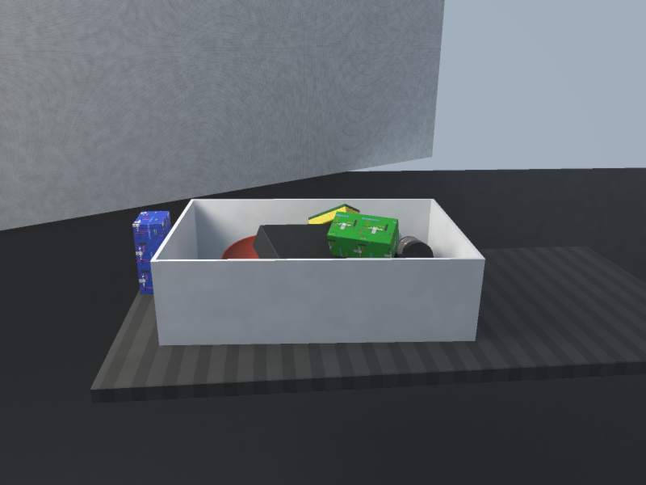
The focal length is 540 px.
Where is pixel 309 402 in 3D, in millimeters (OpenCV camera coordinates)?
(-52, 617, 2106)

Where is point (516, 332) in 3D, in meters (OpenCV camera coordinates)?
(0.383, 0.179, 1.080)

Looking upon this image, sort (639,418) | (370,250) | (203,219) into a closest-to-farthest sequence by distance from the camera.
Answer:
1. (370,250)
2. (203,219)
3. (639,418)

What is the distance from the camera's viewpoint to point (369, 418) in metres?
2.020

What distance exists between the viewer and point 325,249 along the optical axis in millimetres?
1179

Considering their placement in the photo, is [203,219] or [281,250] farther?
[203,219]

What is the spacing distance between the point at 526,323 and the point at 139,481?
1.306 m

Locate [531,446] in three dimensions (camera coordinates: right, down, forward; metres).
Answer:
(0.724, 0.707, 1.888)

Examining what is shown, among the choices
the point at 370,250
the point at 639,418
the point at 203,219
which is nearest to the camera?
the point at 370,250

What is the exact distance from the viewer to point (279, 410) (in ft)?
6.753

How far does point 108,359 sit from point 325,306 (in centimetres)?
40.0

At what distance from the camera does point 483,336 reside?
1064 millimetres

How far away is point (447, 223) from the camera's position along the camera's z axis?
3.965 feet

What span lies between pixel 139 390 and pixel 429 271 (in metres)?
0.541

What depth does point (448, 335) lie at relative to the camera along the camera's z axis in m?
1.041

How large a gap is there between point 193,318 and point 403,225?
0.606 m

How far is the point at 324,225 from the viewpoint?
49.07 inches

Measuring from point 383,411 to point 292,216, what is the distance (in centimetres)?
103.9

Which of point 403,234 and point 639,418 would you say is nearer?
point 403,234

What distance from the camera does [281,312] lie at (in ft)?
3.306

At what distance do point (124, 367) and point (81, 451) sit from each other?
3.671 ft

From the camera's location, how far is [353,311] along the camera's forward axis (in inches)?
39.92
